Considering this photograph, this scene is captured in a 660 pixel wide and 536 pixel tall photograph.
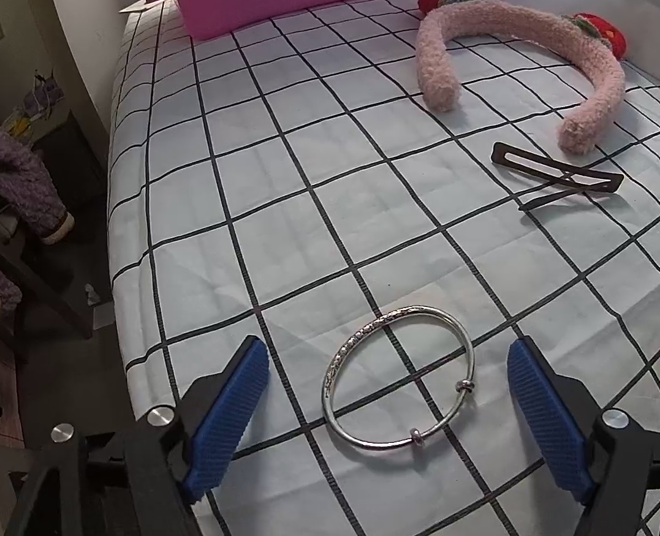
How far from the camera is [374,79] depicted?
0.21 meters

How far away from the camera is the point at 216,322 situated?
5.28 inches

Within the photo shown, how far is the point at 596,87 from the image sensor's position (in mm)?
188

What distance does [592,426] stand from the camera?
0.205ft

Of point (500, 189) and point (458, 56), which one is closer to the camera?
point (500, 189)

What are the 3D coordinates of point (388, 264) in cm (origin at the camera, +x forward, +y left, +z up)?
(14.0, -2.2, 0.1)

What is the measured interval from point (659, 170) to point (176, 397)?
0.26 m

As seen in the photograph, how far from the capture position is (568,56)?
0.693 ft

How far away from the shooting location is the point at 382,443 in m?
0.11

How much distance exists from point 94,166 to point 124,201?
1.23 meters

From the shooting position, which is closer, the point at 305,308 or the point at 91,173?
the point at 305,308

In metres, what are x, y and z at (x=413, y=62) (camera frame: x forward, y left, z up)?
(0.224, -0.053, 0.140)

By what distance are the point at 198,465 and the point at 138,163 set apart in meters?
0.18

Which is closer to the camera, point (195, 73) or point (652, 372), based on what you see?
point (652, 372)

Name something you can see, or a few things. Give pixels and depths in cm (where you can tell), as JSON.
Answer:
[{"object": "checked sheet", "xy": [278, 214], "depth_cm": 16.0}, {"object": "silver bangle", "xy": [398, 377]}]

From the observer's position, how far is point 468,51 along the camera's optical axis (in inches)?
8.98

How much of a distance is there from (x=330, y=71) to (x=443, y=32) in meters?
0.09

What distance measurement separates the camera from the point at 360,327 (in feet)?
0.42
